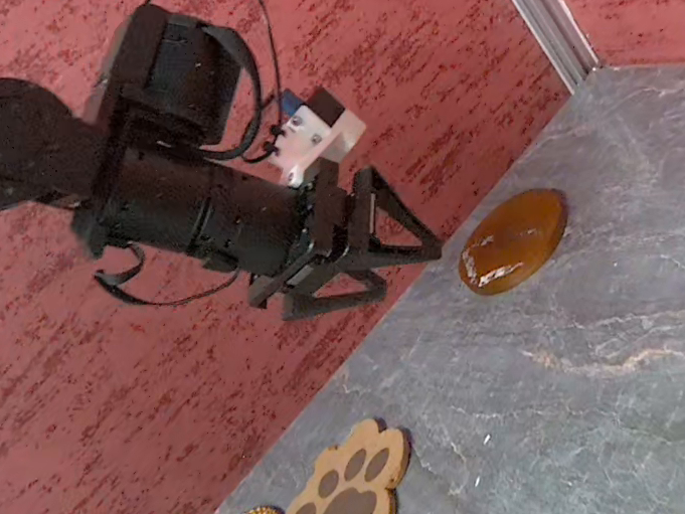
Input: How far from the camera would you say point (153, 363) is, in mm? A rough figure will do.
Output: It's roughly 687 mm from the lens.
Input: Depth estimate for point (659, 482), please. [mm] A rough figure will do.
Output: It's roughly 338 mm from the lens.
Input: Now find how far point (659, 482) is from point (153, 363). [mm] A rough figure will do.
Output: About 477 mm, straight-line.
Input: Would you say point (460, 361) is behind point (89, 384), depth-wise, from the camera's view? Yes or no?
Output: no
